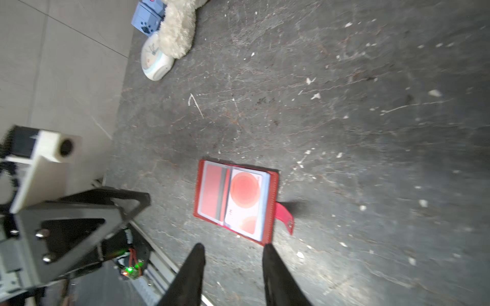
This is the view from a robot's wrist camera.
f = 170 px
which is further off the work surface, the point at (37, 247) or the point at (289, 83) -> The point at (37, 247).
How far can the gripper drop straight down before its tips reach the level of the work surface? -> 17.0 centimeters.
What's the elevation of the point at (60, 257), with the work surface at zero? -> 20.1 centimeters.
